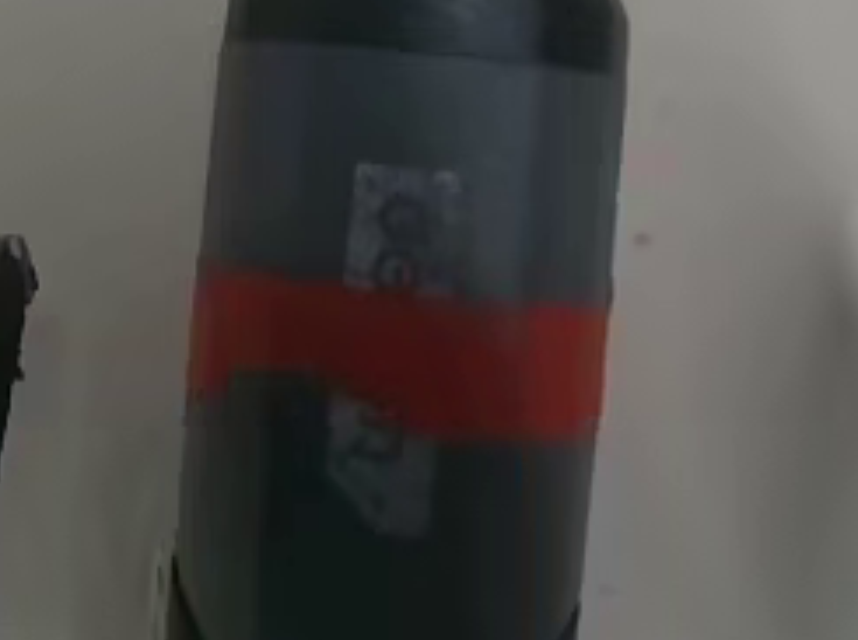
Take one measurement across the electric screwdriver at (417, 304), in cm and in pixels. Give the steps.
Physical size ≈ 2.9 cm
Opposite edges: (198, 292), (607, 315)
Apparent size = √((607 - 198)² + (315 - 292)²) = 410 px
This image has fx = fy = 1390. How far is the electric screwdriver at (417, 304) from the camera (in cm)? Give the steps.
Depth = focal length · physical size / apparent size = 1390 · 2.9 / 410 = 9.8 cm
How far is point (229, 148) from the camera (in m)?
0.099
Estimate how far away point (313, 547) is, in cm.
9.2
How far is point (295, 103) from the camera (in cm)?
9.5
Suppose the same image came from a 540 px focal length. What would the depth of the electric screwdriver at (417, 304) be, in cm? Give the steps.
Depth = focal length · physical size / apparent size = 540 · 2.9 / 410 = 3.8 cm
